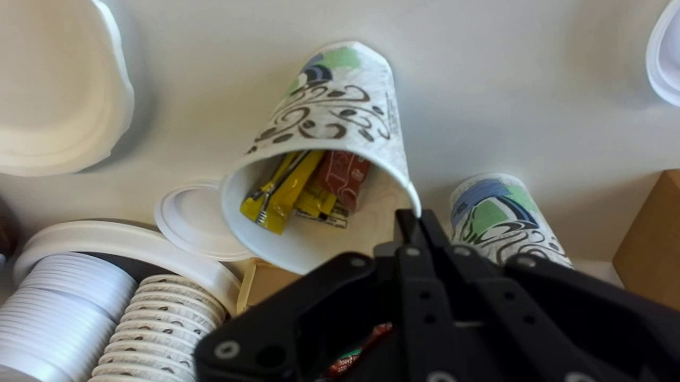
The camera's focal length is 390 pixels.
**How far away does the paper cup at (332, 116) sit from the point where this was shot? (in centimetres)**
The depth is 15.4 cm.

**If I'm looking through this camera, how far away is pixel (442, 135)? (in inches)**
Pixel (442, 135) sits about 10.5 in away.

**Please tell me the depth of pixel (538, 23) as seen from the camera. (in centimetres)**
21.3 cm, roughly.

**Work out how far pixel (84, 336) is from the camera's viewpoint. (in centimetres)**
Its depth is about 32.3 cm.

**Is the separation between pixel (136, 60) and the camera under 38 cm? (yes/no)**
Yes.

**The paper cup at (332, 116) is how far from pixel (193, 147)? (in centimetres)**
~17.6 cm

